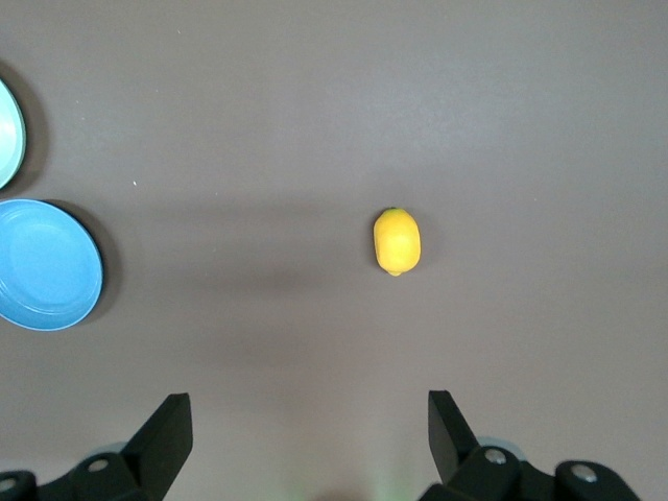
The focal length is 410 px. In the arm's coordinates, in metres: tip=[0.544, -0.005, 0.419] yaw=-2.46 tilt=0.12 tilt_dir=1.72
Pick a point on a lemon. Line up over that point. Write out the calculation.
Lemon: at (395, 229)
Where the gripper would land: (343, 229)
Gap right in the picture ≈ 0.067 m
Gap up in the picture ≈ 0.008 m
Picture right, in the arm's axes = (cos(yaw), sin(yaw)) = (cos(-2.46), sin(-2.46)) = (-0.777, -0.630)
Picture up, in the arm's axes = (-sin(yaw), cos(yaw)) = (0.630, -0.777)
Move = gap right × picture right + gap up × picture up = 0.067 × (-0.777, -0.630) + 0.008 × (0.630, -0.777) = (-0.047, -0.048) m
Goal = tip + move = (0.544, -0.005) + (-0.047, -0.048) = (0.497, -0.053) m
Length of the move = √((-0.047)² + (-0.048)²) = 0.067 m
Lined up already (within 0.02 m)? 0.067 ≥ 0.02, so no
